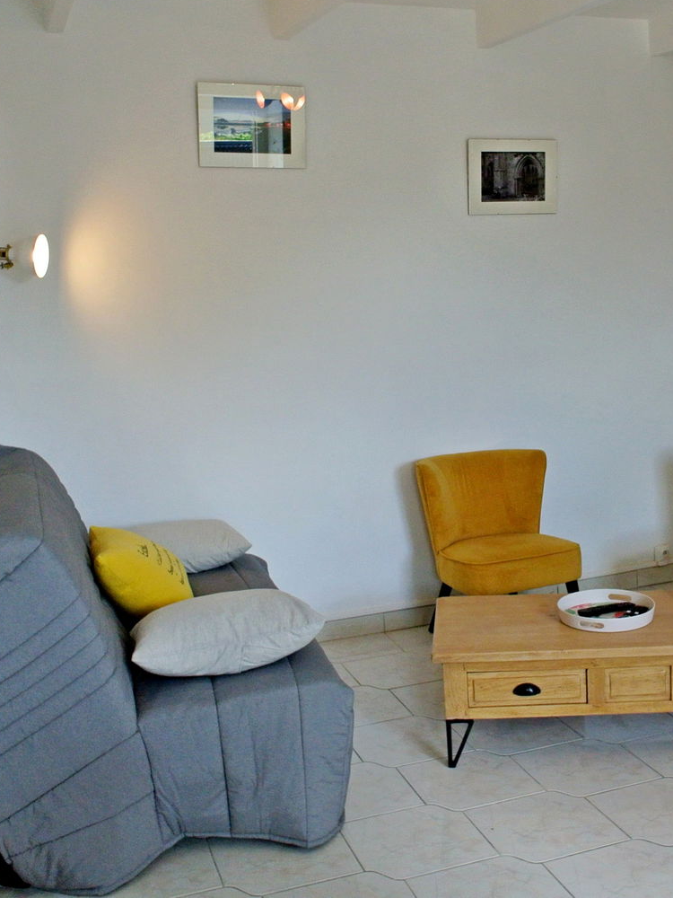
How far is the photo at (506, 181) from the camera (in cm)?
440.5
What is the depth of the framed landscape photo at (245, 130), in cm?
397.0
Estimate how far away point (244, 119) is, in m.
3.961
